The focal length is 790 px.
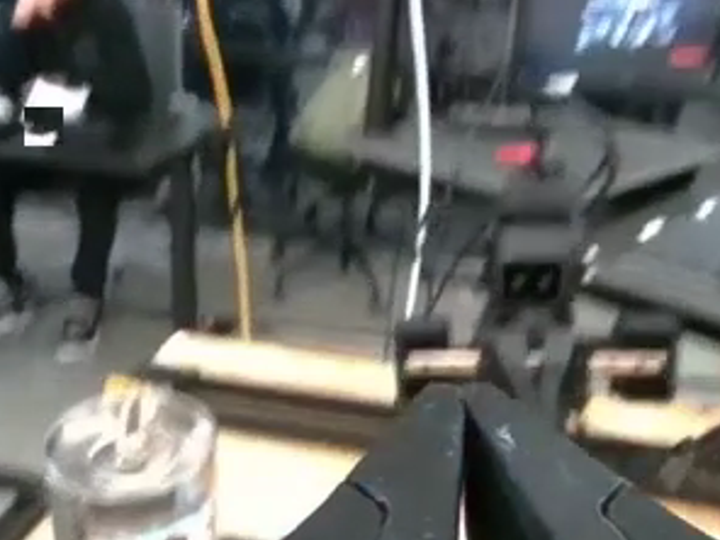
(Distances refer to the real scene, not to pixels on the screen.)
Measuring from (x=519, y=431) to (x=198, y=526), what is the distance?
29.6 cm

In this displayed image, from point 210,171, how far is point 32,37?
706mm

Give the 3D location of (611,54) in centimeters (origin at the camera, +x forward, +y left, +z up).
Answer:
(122.6, -39.5, 33.7)

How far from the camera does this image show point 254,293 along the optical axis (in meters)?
3.026

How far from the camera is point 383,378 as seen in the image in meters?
0.871

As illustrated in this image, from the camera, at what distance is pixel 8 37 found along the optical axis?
2.389 meters

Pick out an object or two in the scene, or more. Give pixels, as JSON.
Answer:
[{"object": "glass holder", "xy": [137, 480]}]

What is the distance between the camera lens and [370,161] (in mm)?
1304

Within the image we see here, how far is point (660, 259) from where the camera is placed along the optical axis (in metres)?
1.079

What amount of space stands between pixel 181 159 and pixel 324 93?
1279 mm

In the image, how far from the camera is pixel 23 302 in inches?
113.13

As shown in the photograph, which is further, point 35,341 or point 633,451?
point 35,341

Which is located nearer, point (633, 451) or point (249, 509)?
point (249, 509)

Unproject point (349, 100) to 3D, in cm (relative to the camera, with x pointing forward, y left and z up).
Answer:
(324.6, 4.3, 69.2)

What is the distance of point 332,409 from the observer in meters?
0.807

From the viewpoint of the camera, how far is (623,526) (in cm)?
6.5

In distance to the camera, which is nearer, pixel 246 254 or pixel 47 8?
pixel 47 8

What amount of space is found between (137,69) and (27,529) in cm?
200.6
